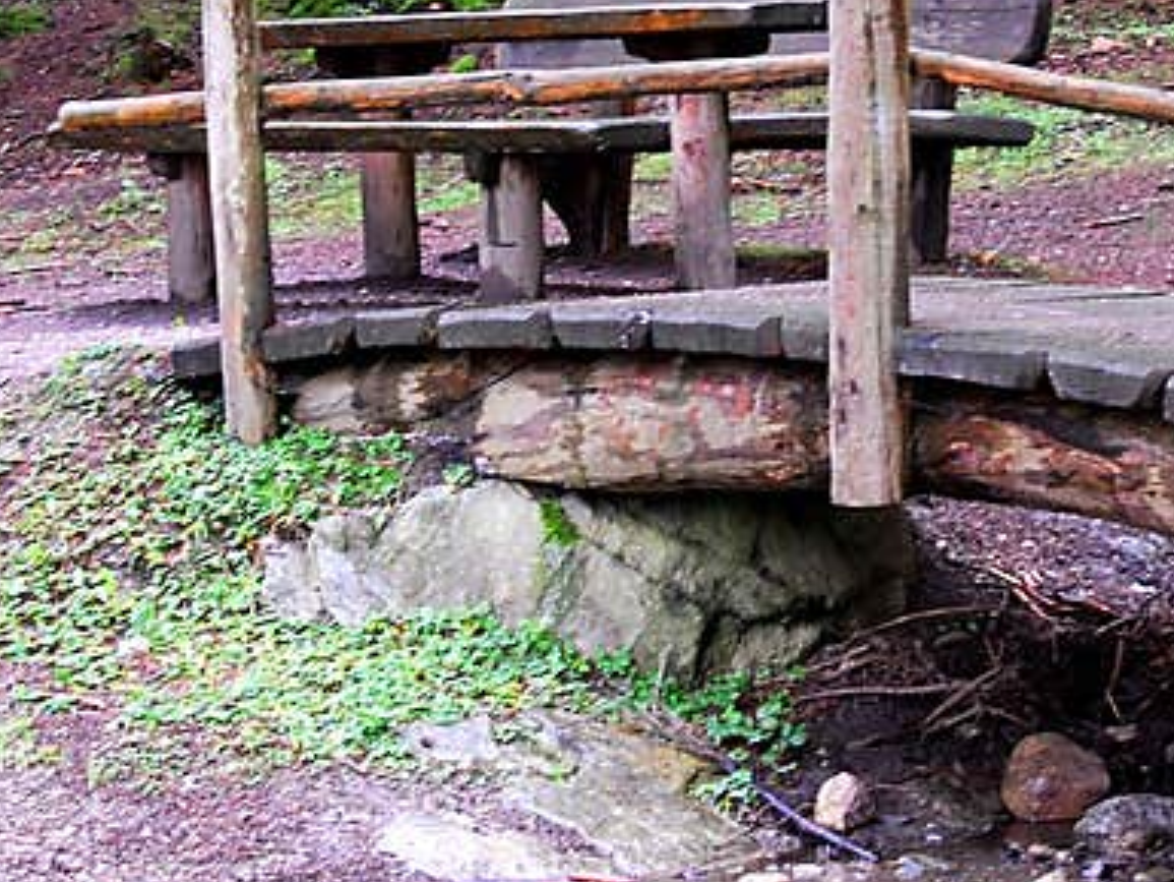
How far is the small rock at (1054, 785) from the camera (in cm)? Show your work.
Edge pixels: (1000, 781), (1111, 781)
True span: about 27.8 cm
Span in the image = 1111 - 1000 = 111 px
Focal length: about 2530 px
Depth = focal length * true span / span in the image = 2530 * 27.8 / 111 = 633.6 cm
